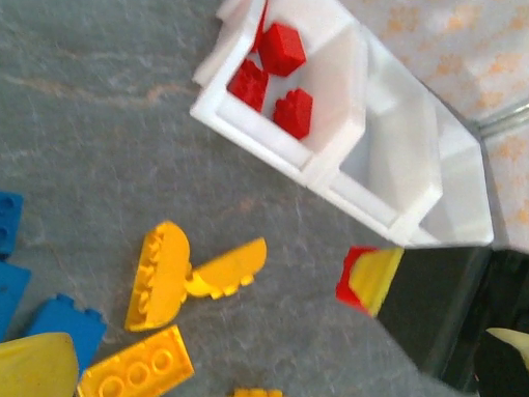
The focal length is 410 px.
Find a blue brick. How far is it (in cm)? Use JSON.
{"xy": [57, 314], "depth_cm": 19.5}
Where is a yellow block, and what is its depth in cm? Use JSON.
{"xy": [121, 384], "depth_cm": 22.1}
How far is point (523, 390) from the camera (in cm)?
7.5
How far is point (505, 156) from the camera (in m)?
0.807
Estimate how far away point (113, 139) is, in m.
0.280
